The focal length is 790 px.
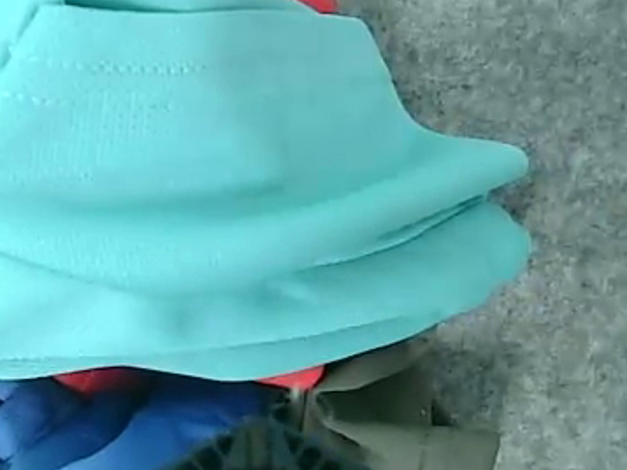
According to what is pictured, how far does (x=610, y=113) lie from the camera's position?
0.234 meters

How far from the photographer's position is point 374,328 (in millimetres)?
193

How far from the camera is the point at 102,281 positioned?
149mm

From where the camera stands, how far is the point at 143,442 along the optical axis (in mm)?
178

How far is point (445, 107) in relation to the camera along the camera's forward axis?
0.235m

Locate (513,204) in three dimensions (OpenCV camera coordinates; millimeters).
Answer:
(59, -9, 237)

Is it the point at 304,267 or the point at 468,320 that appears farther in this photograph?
the point at 468,320

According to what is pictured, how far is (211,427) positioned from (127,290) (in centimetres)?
5.1

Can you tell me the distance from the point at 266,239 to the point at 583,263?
11.8cm

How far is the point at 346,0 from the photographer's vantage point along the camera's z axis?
0.234 m

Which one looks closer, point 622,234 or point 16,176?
point 16,176

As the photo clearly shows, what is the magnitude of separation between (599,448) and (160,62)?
0.181 m

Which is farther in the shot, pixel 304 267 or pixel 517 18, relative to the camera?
pixel 517 18

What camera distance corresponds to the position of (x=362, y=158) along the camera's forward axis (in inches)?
7.46

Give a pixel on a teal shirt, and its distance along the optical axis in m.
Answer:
[106,185], 0.146 m

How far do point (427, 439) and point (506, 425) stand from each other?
0.050 metres

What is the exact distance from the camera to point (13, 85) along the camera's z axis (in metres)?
0.134

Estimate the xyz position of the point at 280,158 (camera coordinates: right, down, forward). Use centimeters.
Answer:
(-0.7, -1.6, 16.9)
